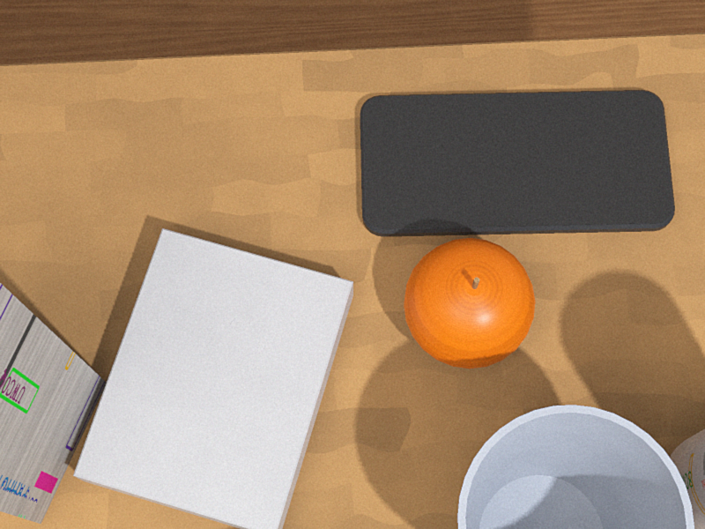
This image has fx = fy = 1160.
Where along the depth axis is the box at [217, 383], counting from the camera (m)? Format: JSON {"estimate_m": 0.531}
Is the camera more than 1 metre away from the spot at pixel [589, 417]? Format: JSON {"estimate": false}
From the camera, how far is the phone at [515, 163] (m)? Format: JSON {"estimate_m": 0.580}
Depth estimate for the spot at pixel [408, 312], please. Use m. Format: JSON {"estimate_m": 0.529}
